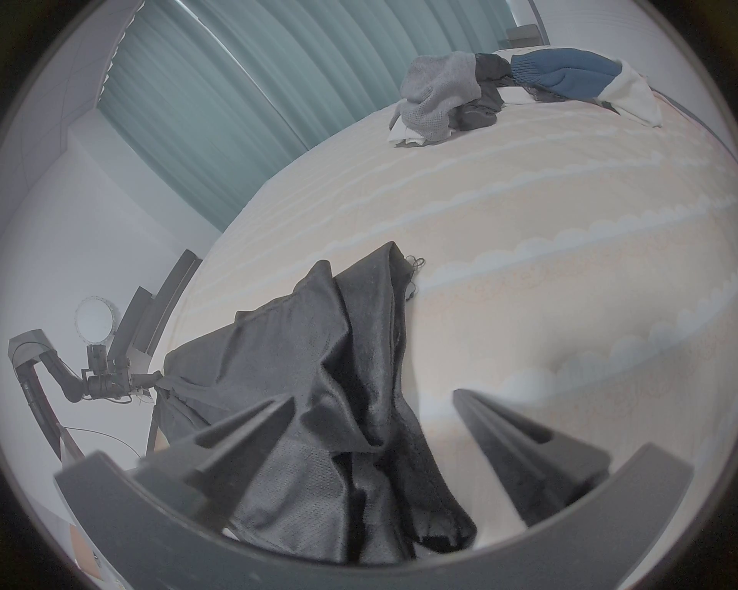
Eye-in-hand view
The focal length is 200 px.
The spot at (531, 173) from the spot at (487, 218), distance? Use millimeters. 77 mm
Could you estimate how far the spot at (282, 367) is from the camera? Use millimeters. 145 mm
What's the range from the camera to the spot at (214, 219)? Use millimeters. 1967 mm
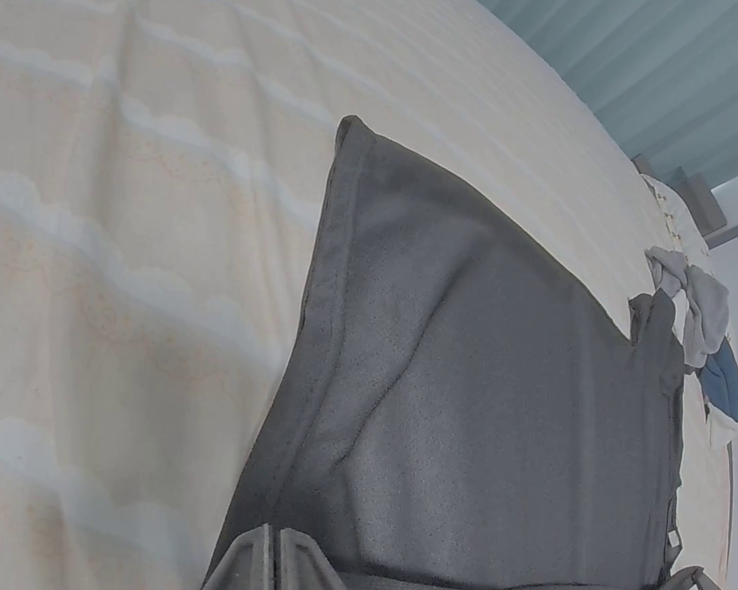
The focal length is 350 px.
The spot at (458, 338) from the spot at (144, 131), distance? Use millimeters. 182 mm
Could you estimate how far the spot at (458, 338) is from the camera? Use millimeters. 184 mm
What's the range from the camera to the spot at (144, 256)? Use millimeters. 113 mm
